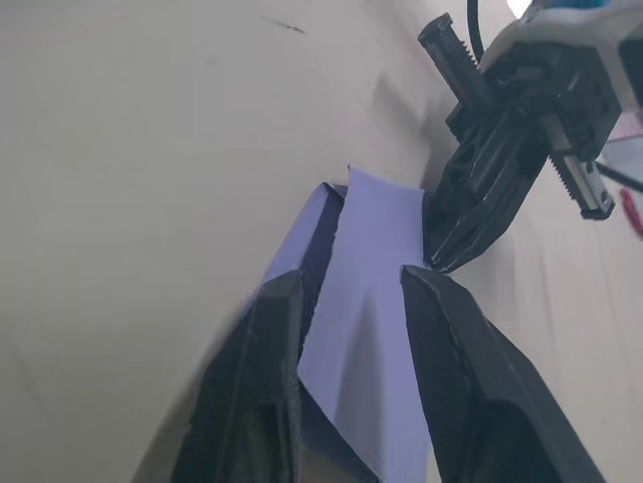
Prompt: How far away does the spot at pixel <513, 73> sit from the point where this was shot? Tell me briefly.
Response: The range from the camera to the spot at pixel <513, 73> is 16.8cm.

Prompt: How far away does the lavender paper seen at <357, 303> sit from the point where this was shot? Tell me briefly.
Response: The range from the camera to the lavender paper seen at <357, 303> is 11.6cm.

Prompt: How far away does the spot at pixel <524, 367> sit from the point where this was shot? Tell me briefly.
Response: The range from the camera to the spot at pixel <524, 367> is 6.4cm.

